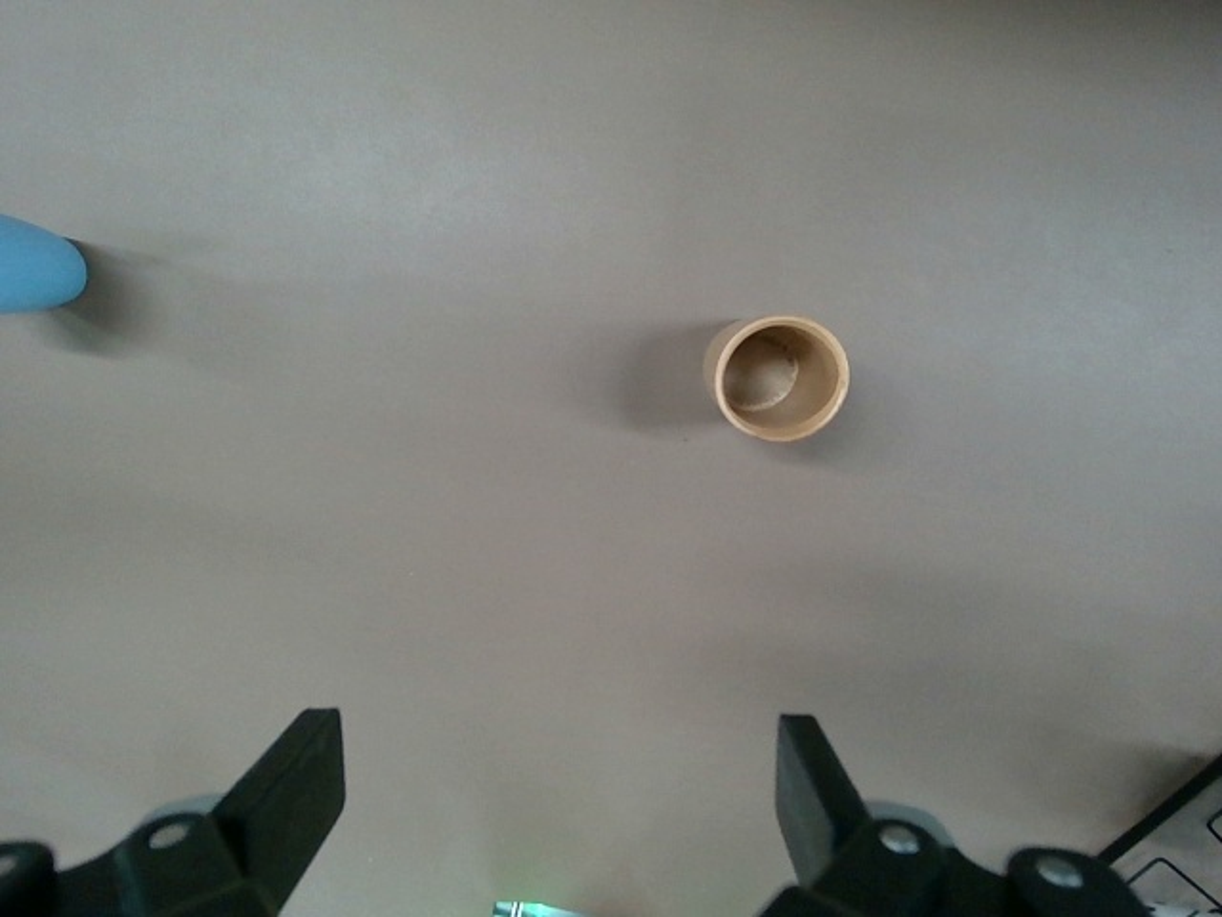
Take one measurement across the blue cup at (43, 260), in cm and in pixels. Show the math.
Real size ~ 5.9 cm
Edges: (43, 230), (43, 308)
Size in pixels = 308 - 230 = 78 px
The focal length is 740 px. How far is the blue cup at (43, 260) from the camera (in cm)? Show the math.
Distance from the camera = focal length * real size / size in pixels = 740 * 5.9 / 78 = 56.0 cm
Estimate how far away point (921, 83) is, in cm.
54.1
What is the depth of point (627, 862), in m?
0.674
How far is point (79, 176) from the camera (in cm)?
57.7
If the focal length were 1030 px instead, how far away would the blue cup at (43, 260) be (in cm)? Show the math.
Distance from the camera = focal length * real size / size in pixels = 1030 * 5.9 / 78 = 77.9 cm
